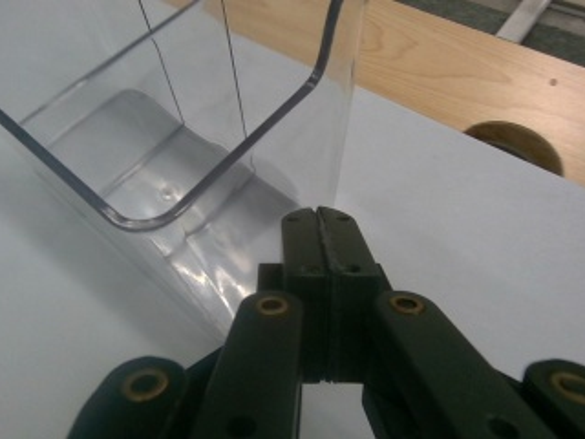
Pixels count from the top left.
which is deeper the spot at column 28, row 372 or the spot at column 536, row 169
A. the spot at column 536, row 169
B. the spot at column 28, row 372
A. the spot at column 536, row 169
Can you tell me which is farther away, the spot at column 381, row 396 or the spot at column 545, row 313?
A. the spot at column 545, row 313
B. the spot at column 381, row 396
A. the spot at column 545, row 313
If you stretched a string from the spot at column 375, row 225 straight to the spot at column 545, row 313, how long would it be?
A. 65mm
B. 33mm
A. 65mm
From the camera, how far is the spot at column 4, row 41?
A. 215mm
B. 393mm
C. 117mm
A. 215mm
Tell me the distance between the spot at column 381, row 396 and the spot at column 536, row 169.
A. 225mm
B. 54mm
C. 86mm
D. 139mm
D. 139mm
